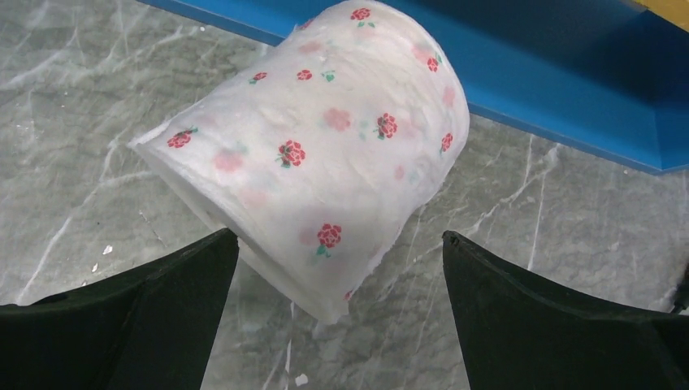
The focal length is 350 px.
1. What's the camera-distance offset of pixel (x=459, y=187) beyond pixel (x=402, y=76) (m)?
Close to 0.132 metres.
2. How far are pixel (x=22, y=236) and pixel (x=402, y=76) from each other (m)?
Roughly 0.198 metres.
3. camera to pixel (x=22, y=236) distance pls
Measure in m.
That's 0.172 metres.
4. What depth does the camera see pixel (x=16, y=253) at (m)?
About 0.170 metres from the camera.
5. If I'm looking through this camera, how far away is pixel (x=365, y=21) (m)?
Estimated at 0.151 metres.
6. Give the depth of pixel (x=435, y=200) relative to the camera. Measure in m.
The depth is 0.265 metres.
